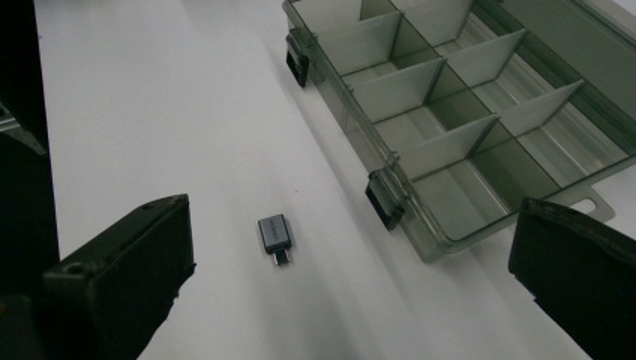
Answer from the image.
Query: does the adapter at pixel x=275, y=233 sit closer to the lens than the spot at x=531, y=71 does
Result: yes
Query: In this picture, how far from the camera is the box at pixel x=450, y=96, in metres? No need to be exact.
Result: about 0.20 m
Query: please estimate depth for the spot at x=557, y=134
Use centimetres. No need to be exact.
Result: about 21 cm
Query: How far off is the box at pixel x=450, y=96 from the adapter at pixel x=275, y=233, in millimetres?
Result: about 133 mm
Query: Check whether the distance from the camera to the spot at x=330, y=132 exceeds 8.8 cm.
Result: yes
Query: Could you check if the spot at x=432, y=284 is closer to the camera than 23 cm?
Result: yes
